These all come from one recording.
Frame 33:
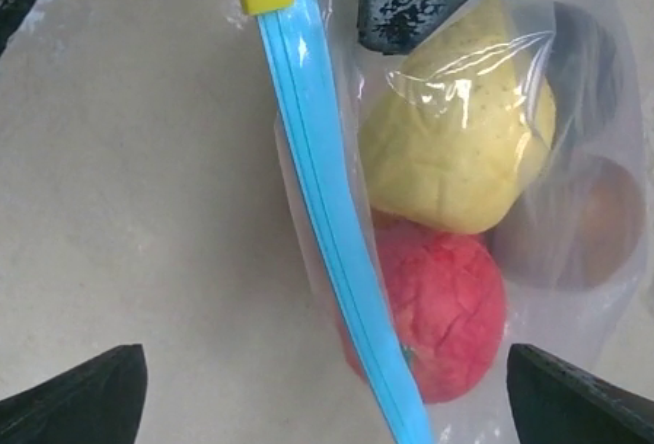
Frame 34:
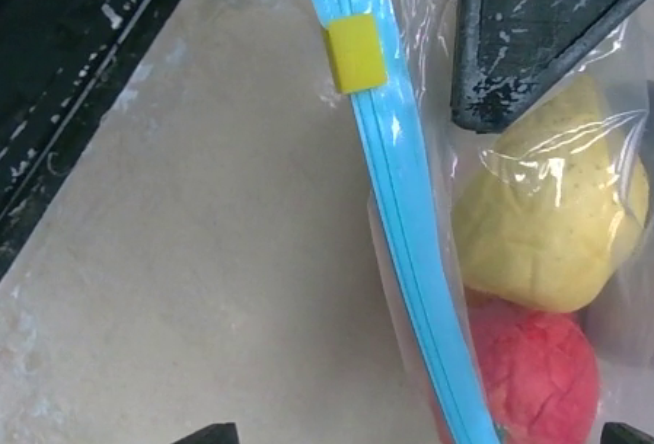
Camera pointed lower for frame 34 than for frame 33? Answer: no
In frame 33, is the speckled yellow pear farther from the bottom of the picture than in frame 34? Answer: yes
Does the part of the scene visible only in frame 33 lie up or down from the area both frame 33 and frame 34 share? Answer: down
